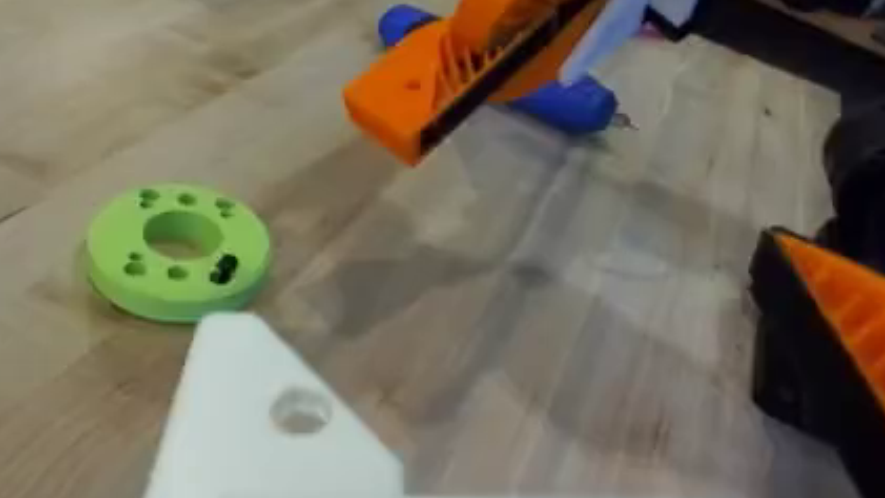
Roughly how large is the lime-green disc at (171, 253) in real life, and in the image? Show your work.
True size ≈ 8.4 cm
Edges: (89, 253), (270, 253)
Apparent size = 270 − 89 = 181 px
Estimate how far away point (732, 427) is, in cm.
40.2
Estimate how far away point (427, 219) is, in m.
0.480
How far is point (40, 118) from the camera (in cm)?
46.0
